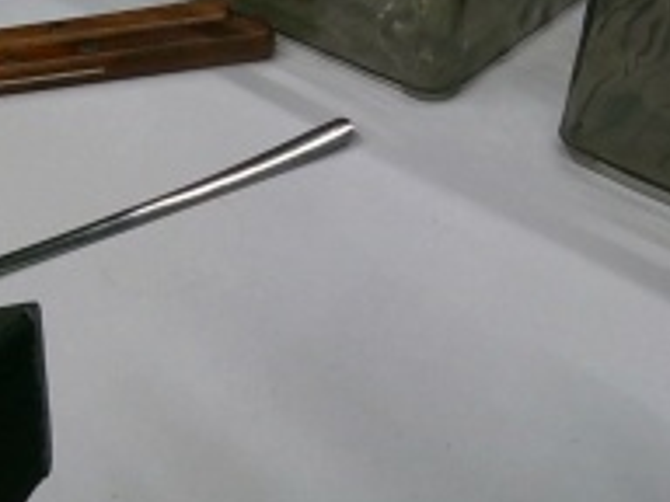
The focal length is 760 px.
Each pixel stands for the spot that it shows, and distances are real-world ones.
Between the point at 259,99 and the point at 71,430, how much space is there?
0.125 m

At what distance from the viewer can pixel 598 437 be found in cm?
15.3

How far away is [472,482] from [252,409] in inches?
1.89

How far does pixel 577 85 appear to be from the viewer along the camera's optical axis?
203mm

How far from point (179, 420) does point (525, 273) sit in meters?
0.089

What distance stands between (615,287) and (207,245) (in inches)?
4.01

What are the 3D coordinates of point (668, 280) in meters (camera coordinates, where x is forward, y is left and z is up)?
(0.183, -0.080, -0.007)

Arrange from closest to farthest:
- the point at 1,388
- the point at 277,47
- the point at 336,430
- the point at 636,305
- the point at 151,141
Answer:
the point at 1,388 → the point at 336,430 → the point at 636,305 → the point at 151,141 → the point at 277,47

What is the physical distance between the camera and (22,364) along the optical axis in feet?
0.276

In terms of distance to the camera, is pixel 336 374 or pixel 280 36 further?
pixel 280 36

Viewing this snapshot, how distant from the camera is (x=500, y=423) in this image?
0.157 metres

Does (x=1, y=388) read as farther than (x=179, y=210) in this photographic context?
No

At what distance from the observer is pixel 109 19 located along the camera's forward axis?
26.6 cm

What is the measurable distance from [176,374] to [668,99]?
13.4 cm

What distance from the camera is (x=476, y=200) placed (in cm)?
20.6

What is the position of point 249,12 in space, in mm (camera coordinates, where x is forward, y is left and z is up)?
(271, 30, 85)

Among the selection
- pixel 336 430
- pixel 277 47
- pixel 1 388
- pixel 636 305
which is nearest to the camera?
pixel 1 388

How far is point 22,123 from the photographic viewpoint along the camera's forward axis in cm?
24.2

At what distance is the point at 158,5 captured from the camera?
0.294m

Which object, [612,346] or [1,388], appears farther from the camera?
[612,346]

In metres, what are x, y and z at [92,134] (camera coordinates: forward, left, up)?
(0.236, 0.075, 0.036)

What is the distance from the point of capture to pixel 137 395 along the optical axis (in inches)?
6.49

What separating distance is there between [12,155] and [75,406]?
101mm
